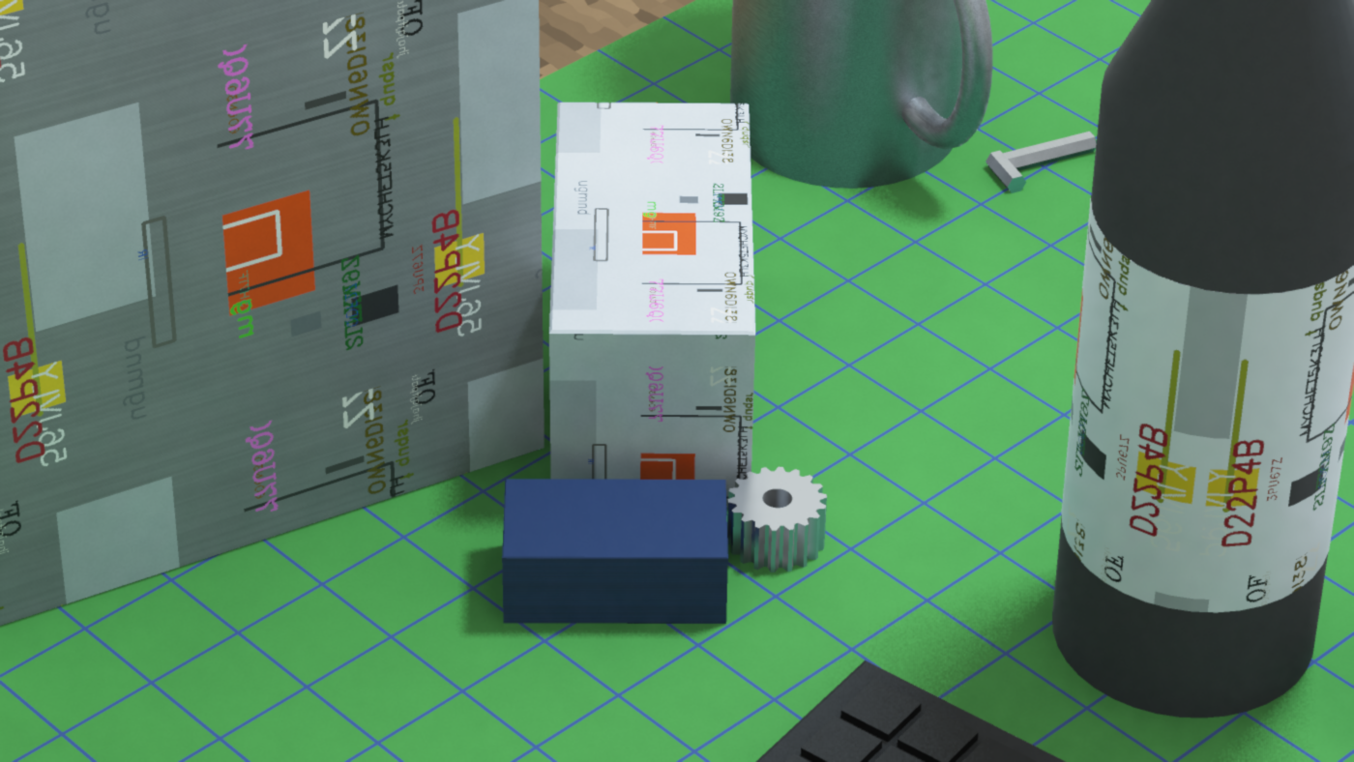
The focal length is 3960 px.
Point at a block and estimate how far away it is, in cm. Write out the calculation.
Position in the image: (614, 551)
Edge pixels: (502, 551), (727, 551)
Size in pixels = 727 − 502 = 225 px
Real size ≈ 6.5 cm
Distance from the camera = focal length × real size / size in pixels = 3960 × 6.5 / 225 = 114.4 cm
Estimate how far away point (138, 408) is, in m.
1.12
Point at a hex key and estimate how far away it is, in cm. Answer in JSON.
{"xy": [1037, 158], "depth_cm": 132.7}
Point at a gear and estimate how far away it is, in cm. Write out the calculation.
Position in the image: (776, 519)
Edge pixels: (777, 468), (777, 569)
Size in pixels = 569 − 468 = 101 px
Real size ≈ 3.1 cm
Distance from the camera = focal length × real size / size in pixels = 3960 × 3.1 / 101 = 121.5 cm
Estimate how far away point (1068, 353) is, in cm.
125.1
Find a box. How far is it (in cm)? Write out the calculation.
Position in the image: (652, 293)
Edge pixels: (550, 304), (754, 305)
Size in pixels = √((754 − 550)² + (305 − 304)²) = 204 px
Real size ≈ 5.9 cm
Distance from the camera = focal length × real size / size in pixels = 3960 × 5.9 / 204 = 114.5 cm
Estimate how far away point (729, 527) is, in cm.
117.2
